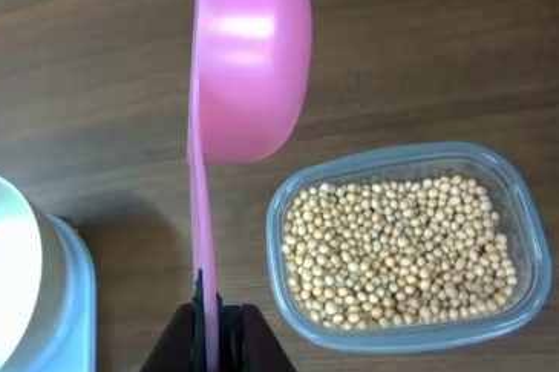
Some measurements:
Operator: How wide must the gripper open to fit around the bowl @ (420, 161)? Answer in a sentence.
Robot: The bowl @ (420, 161) is roughly 15.9 cm across.
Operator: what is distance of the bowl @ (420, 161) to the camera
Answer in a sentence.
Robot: The bowl @ (420, 161) has a depth from the camera of 32.2 cm.
